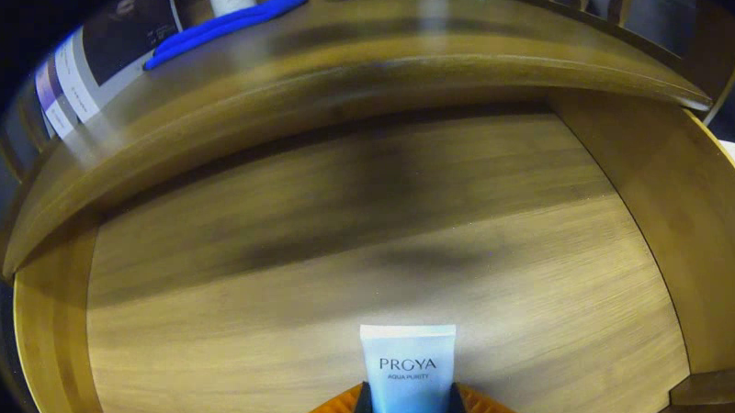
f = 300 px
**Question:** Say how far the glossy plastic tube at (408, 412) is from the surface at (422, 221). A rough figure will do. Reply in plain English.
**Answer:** I'd say 0.12 m.

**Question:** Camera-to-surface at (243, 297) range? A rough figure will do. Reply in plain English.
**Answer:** The camera is 0.17 m from the surface at (243, 297).

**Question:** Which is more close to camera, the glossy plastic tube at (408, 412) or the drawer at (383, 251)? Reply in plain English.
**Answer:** The closer one is the glossy plastic tube.

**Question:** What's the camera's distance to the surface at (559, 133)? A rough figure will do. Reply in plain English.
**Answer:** About 0.21 m.

